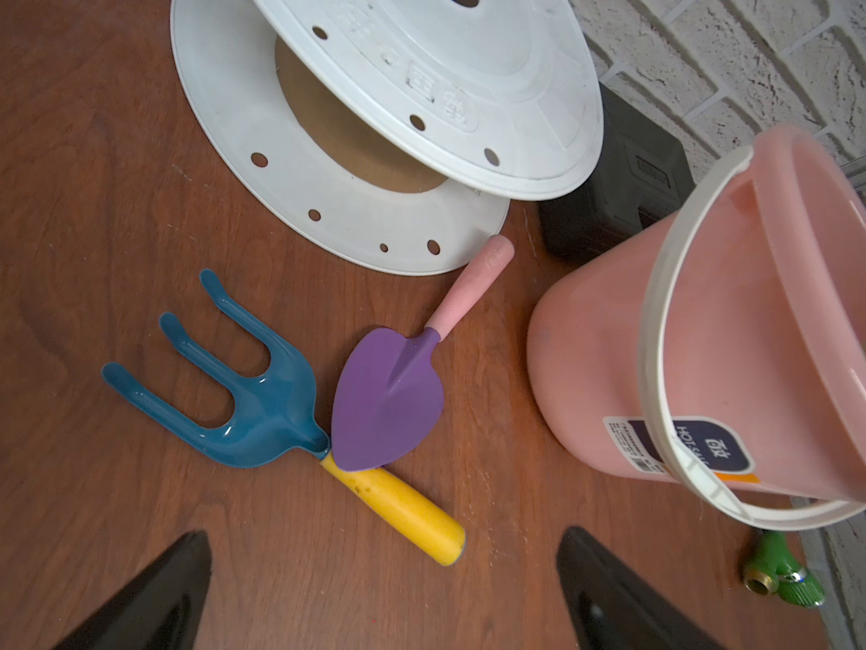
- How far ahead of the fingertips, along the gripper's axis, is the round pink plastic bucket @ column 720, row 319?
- 3.9 inches
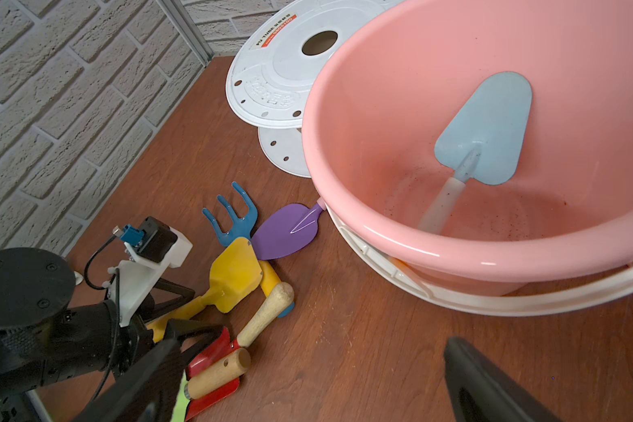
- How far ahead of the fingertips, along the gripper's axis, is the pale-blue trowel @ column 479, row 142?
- 7.4 inches
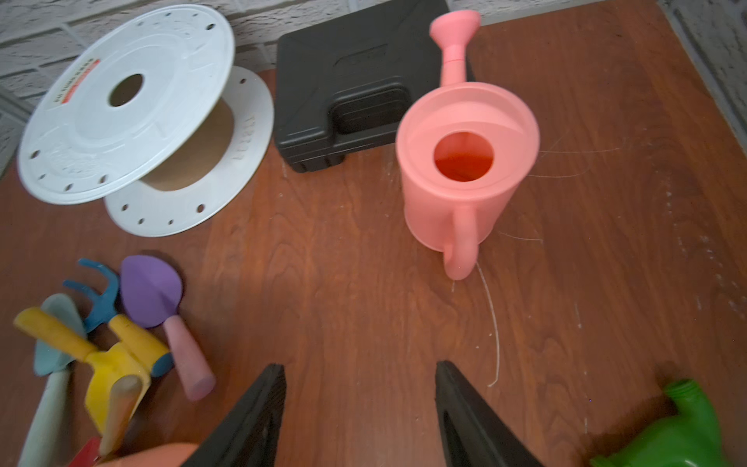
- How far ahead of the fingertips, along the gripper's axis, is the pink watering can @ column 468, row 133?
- 5.2 inches
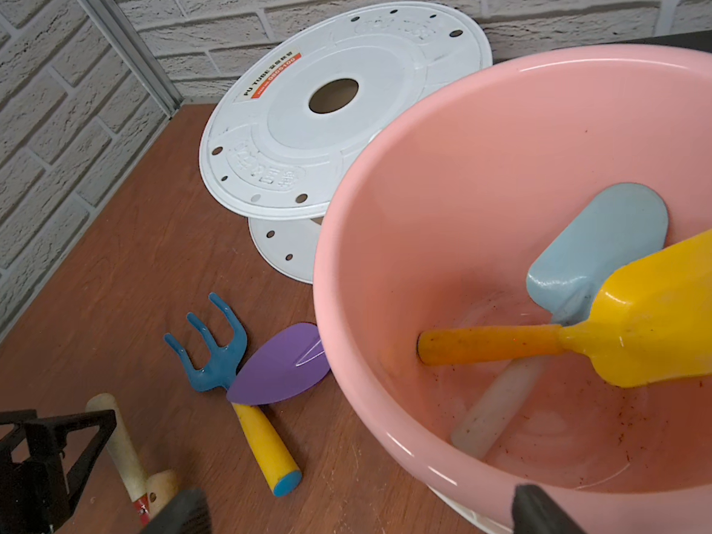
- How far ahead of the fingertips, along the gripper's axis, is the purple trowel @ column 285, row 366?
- 9.3 inches
